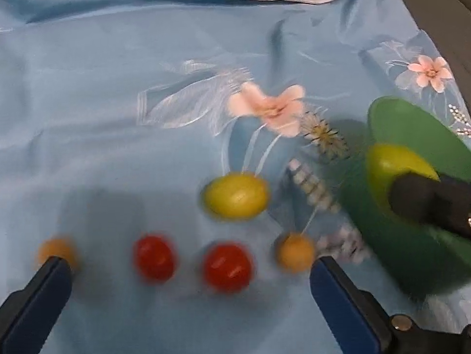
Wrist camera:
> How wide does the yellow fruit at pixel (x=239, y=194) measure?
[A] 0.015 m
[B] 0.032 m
B
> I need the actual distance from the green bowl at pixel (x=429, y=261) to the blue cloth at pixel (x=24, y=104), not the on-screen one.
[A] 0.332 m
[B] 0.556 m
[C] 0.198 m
A
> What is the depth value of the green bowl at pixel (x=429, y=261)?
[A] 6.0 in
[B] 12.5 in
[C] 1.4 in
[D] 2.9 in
A
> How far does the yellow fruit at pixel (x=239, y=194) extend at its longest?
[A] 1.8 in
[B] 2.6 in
A
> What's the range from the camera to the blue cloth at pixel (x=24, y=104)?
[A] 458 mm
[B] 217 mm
B
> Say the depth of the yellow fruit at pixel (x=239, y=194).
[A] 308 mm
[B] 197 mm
B
